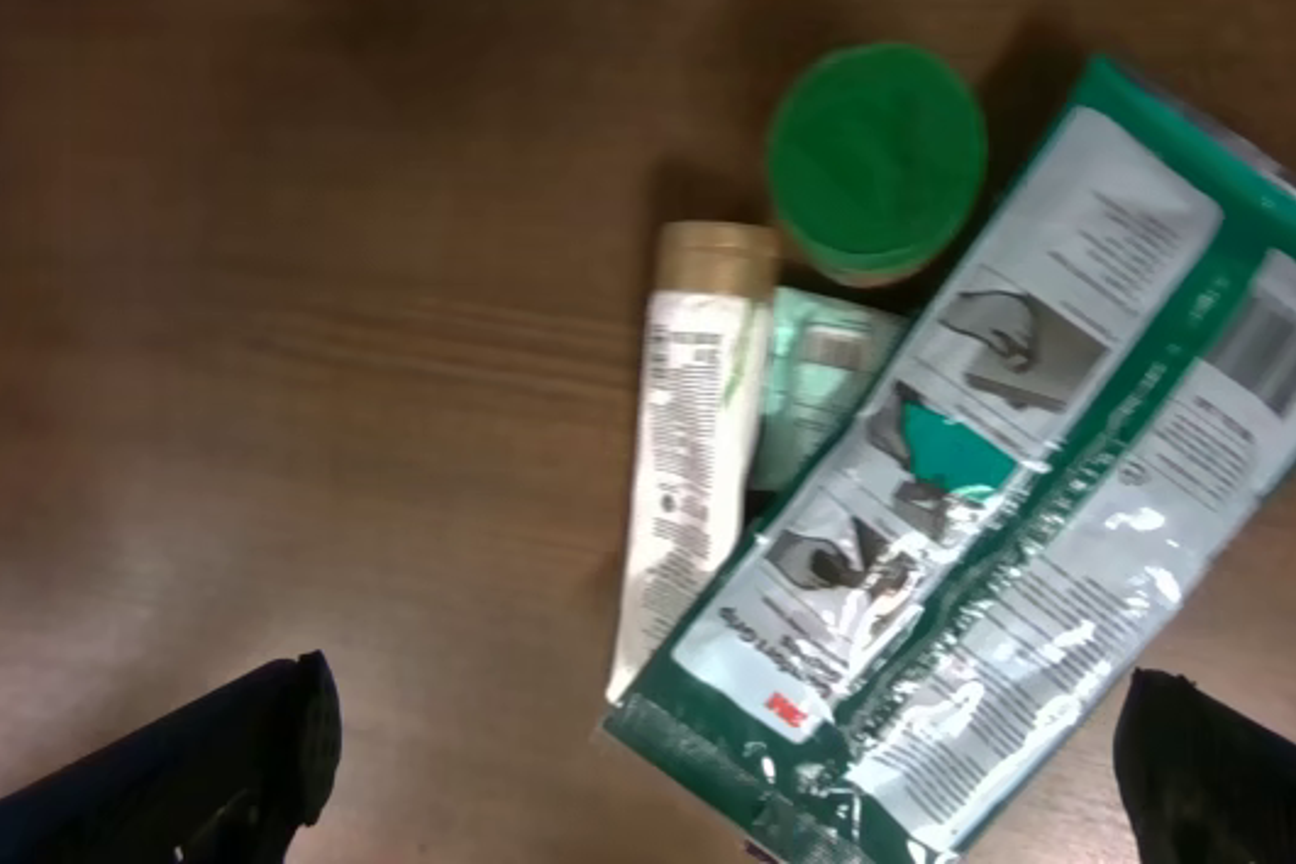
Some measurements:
What would you say the width of the green-lidded jar is (mm)? Reply in plain English.
My estimate is 68 mm.
From this vantage point, how far off is the green-lidded jar (mm)? Reply in plain English.
The depth is 242 mm.
camera to the barcode seen at column 1270, row 352 distance pls
Use mm. Reply in plain English.
Depth: 264 mm.
